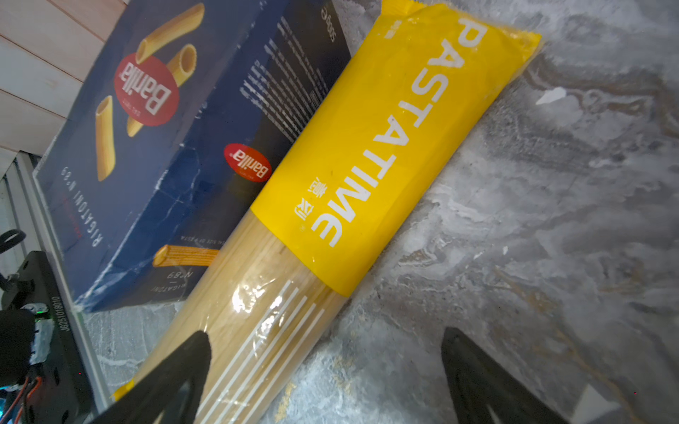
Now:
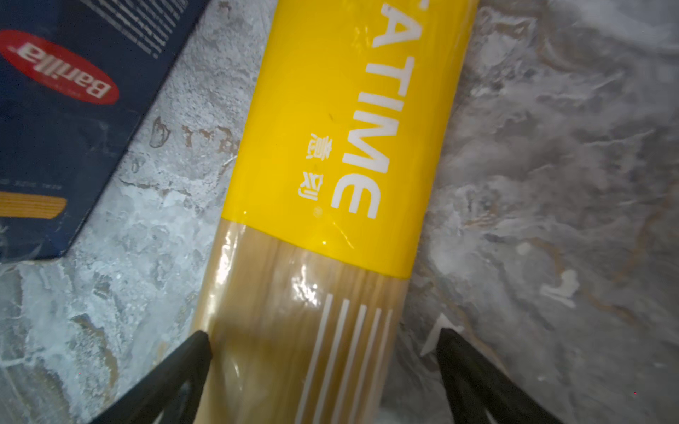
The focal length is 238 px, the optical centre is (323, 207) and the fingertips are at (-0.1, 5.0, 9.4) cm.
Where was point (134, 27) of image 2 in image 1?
[289, 127]
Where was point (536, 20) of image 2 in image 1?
[652, 98]
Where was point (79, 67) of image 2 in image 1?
[257, 160]
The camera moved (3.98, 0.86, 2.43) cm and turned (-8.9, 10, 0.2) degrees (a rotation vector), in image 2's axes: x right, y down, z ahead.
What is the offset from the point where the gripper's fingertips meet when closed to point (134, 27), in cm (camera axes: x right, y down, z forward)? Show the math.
In image 1: (289, 127)
Lens distortion: small
With the camera's turn undone = (289, 127) rotated by (8.9, -10, -0.2) degrees = (241, 79)
Disparity in x = 241 - 134 = 107 px
Pixels from centre = 241 - 323 = -82 px
Depth = (focal length × move right - pixels from centre × move ahead) / disparity = (238 × 3.98 - (-82) × 2.43) / 107 = (947.24 - (-199.26)) / 107 = 1146.5 / 107 = 10.7 cm
Right of the camera ≈ -8.5 cm
Down from the camera ≈ -7.7 cm
Offset = (right, down, depth) - fingertips = (-8.5, -7.7, 10.7) - (-0.1, 5.0, 9.4) = (-8.4, -12.7, 1.3) cm
Between the fingers? no
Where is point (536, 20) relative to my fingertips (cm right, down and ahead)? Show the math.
In image 1: (652, 98)
Lens distortion: small
With the camera's turn undone = (652, 98) rotated by (8.9, -10, -0.2) degrees = (572, 76)
Disparity in y = 76 - 20 = 56 px
Pixels from centre = 76 - 207 = -131 px
Depth = (focal length × move down - pixels from centre × move ahead) / disparity = (238 × 0.86 - (-131) × 2.43) / 56 = (204.68 - (-318.33)) / 56 = 523.01 / 56 = 9.3 cm
Right of the camera ≈ 8.4 cm
Down from the camera ≈ -6.9 cm
Offset = (right, down, depth) - fingertips = (8.4, -6.9, 9.3) - (-0.1, 5.0, 9.4) = (8.5, -11.9, -0.1) cm
Between the fingers? no
